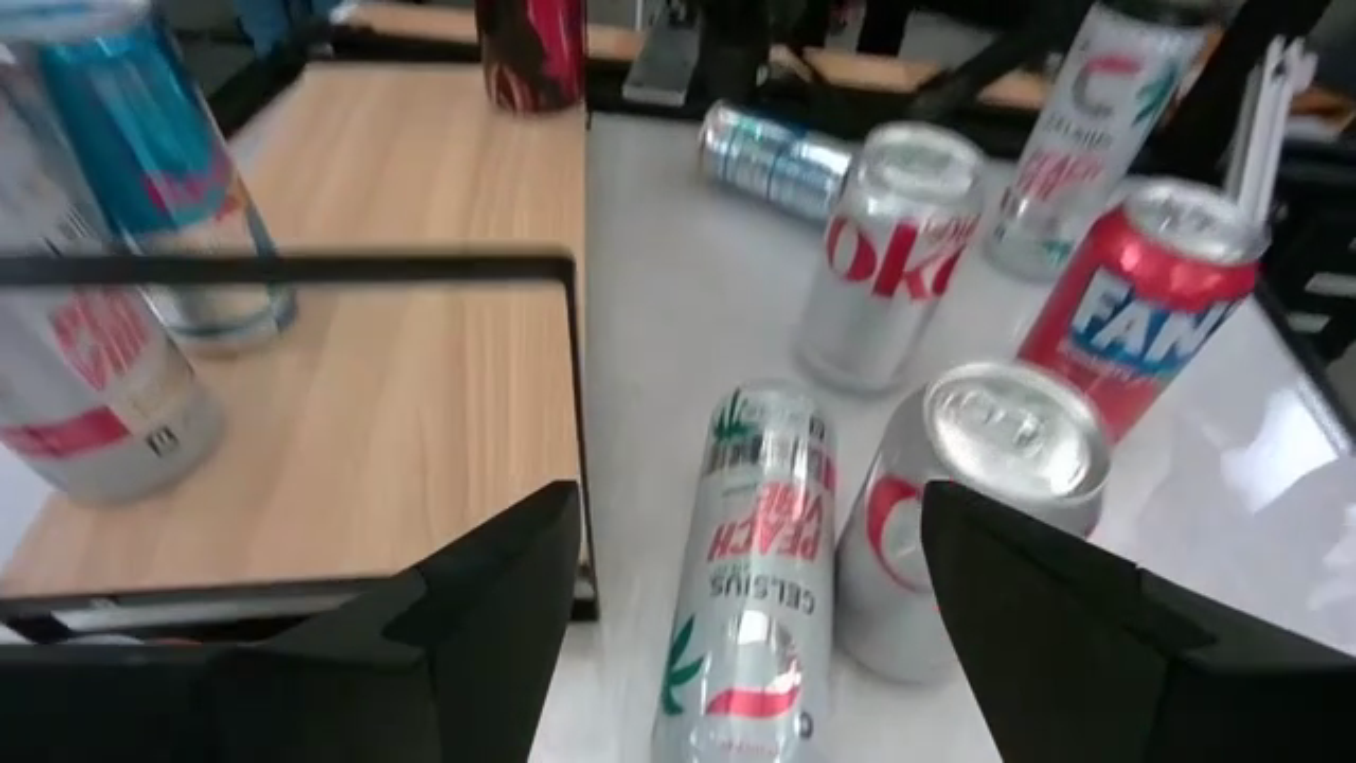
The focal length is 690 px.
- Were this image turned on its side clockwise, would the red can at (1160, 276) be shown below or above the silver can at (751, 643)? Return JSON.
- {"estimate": "below"}
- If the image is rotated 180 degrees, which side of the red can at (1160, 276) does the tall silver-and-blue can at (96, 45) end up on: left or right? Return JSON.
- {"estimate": "right"}
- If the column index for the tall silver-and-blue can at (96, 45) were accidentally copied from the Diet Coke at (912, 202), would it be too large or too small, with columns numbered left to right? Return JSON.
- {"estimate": "too large"}
